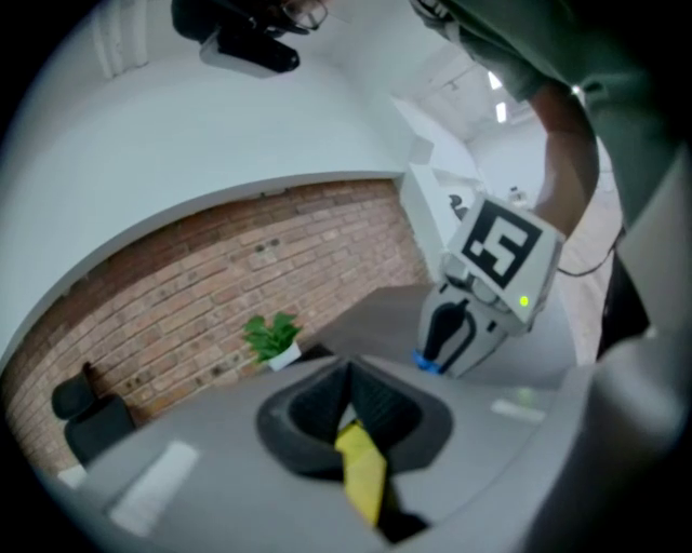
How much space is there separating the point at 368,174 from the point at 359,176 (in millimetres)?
58

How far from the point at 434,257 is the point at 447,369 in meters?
1.202

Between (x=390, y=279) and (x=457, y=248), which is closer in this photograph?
(x=457, y=248)

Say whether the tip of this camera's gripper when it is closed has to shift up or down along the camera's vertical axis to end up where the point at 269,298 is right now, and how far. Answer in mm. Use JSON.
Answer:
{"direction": "down", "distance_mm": 35}

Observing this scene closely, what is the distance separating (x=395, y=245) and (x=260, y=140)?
3.148 feet

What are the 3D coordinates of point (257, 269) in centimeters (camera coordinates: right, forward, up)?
(-35.8, 60.6, 2.9)

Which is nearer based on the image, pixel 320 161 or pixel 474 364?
pixel 474 364

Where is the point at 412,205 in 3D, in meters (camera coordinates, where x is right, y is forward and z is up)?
(0.500, 1.147, 0.548)

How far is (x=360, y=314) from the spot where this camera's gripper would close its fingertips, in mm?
581

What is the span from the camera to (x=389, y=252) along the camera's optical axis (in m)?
1.040

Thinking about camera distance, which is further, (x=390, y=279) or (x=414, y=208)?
(x=414, y=208)

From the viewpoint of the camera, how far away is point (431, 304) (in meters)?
0.179

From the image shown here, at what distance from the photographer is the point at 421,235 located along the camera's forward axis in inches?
47.04

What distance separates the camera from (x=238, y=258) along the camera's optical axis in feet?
1.858

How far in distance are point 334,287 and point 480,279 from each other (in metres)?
0.698

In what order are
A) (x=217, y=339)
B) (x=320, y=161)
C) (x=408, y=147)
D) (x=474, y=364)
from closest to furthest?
(x=474, y=364)
(x=217, y=339)
(x=320, y=161)
(x=408, y=147)

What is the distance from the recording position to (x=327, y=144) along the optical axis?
2.274 ft

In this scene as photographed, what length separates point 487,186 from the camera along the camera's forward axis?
2.882 metres

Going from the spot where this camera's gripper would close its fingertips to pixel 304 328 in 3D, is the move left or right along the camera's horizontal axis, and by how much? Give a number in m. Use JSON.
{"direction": "left", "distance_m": 0.196}

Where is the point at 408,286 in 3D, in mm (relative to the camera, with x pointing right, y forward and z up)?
(289, 747, -48)

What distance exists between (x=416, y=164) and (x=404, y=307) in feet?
3.785

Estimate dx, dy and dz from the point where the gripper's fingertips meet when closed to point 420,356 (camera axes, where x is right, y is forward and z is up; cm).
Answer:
(8.0, 6.7, -4.4)

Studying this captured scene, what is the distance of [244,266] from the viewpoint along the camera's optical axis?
578 millimetres

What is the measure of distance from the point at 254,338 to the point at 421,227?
1.255 m

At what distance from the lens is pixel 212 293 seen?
50.1 cm

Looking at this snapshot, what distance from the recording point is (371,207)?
3.276 feet

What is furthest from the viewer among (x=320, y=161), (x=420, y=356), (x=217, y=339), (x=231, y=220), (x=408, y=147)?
(x=408, y=147)
